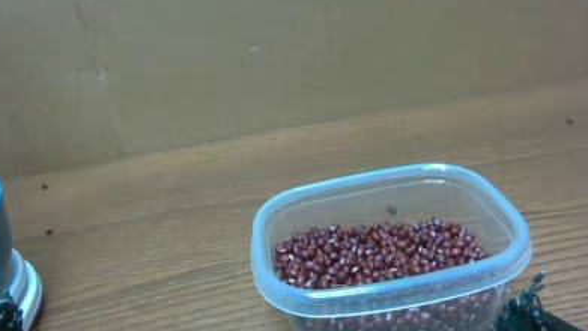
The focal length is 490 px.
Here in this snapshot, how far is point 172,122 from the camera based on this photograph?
2.010 feet

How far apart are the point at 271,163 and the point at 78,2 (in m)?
0.287

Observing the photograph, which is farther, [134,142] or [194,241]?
[134,142]

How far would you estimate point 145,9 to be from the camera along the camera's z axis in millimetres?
547

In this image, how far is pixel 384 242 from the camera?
33.0 centimetres

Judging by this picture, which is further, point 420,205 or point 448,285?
point 420,205

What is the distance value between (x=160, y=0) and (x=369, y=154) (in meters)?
0.294

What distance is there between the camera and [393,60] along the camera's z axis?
60.9 centimetres

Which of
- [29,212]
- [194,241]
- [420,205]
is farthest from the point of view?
[29,212]

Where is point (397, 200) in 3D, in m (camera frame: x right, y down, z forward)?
(0.073, 0.025, 0.355)

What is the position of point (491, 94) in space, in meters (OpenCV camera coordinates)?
(0.247, -0.091, 0.629)

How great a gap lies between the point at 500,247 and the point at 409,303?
77 millimetres

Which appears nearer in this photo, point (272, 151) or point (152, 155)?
point (272, 151)

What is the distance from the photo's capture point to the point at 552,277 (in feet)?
1.122

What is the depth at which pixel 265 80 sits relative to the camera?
60.2cm

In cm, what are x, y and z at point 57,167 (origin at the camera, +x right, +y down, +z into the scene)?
(-31.1, 0.3, 62.1)

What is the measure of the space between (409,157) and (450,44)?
0.598 ft

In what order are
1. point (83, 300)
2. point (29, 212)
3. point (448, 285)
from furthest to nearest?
point (29, 212) → point (83, 300) → point (448, 285)

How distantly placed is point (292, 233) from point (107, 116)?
363mm

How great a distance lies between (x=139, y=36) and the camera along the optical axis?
560 mm

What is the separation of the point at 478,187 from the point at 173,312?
23.1cm

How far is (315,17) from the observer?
57.3 cm

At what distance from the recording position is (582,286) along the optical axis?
332 millimetres
